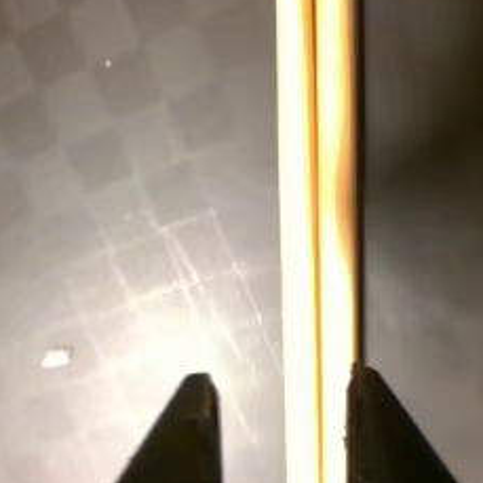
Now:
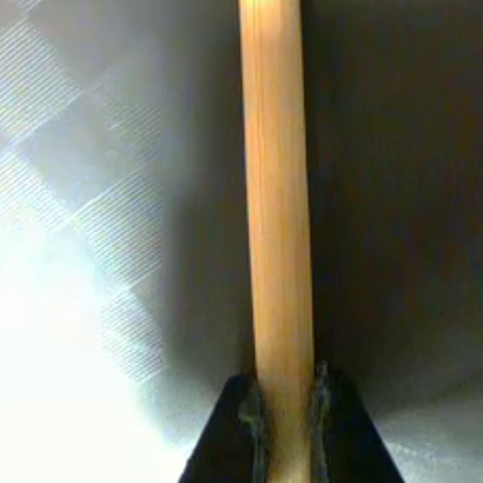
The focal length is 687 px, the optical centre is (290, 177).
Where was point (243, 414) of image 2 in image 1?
on the gripper
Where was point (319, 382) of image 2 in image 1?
on the gripper
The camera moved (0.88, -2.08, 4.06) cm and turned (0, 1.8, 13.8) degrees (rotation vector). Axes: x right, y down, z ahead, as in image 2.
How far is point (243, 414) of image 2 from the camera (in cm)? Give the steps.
In image 1: it moves with the camera, so can't triangulate
Estimated depth ≈ 8.3 cm
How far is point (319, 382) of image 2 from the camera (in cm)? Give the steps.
In image 1: it moves with the camera, so can't triangulate
Estimated depth ≈ 9.4 cm
